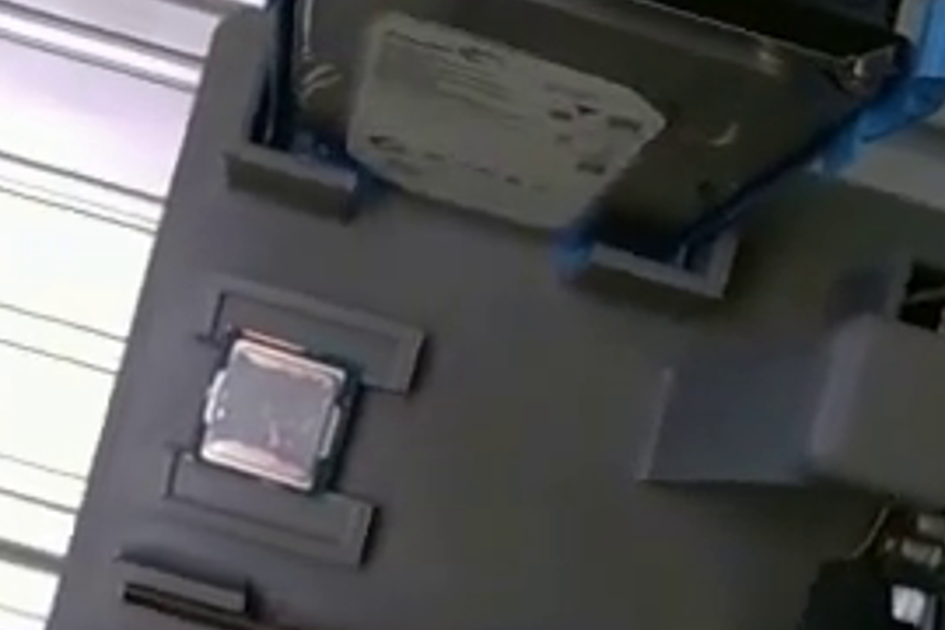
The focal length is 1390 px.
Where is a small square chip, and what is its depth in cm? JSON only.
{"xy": [278, 404], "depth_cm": 35.7}
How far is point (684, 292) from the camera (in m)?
0.335
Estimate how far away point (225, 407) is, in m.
0.356
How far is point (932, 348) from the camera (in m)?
0.234
